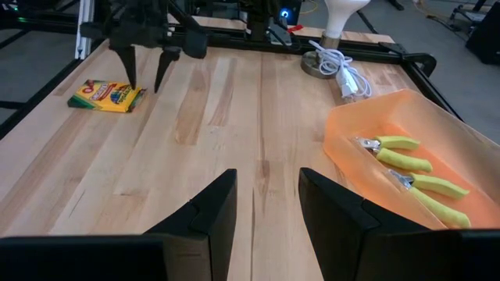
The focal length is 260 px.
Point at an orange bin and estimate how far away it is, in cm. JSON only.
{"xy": [400, 113], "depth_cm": 43.6}
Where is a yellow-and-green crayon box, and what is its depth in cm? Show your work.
Location: (105, 96)
Edge pixels: (76, 93), (139, 99)
Size in pixels = √((139 − 76)² + (99 − 93)²) = 63 px
True size ≈ 10.4 cm
Distance from the camera = focal length × true size / size in pixels = 260 × 10.4 / 63 = 42.9 cm
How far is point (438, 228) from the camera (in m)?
0.256
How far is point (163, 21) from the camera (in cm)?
35.4
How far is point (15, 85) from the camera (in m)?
1.696
